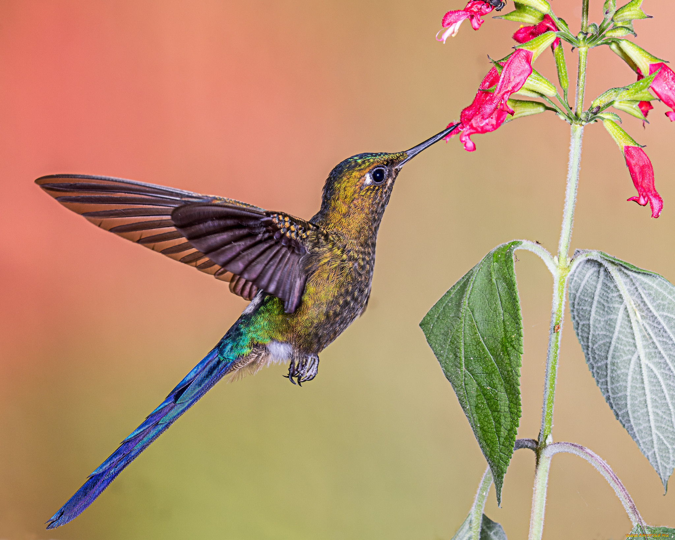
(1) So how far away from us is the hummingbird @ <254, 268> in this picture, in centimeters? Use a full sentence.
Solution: The hummingbird @ <254, 268> sits 22 cm from the camera.
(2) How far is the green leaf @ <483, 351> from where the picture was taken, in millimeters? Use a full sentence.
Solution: The camera is separated from the green leaf @ <483, 351> by 200 mm.
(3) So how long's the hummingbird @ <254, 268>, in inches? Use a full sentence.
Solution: The true length of the hummingbird @ <254, 268>, not its pixel size, is 5 in.
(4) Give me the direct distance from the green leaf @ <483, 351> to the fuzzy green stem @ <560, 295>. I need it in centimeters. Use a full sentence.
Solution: distance from the green leaf @ <483, 351> to the fuzzy green stem @ <560, 295> is roughly 2 cm
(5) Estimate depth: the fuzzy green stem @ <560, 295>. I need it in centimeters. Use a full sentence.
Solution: Measured from the camera, the fuzzy green stem @ <560, 295> is 20 cm away.
